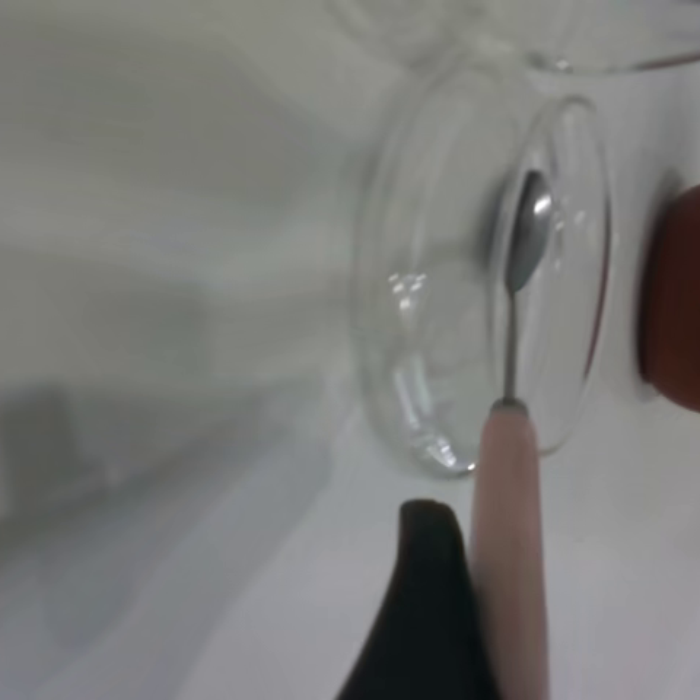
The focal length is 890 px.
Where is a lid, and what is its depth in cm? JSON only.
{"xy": [464, 139], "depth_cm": 20.3}
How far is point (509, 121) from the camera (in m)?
0.22
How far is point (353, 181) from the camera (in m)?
0.17
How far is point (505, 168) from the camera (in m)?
0.22
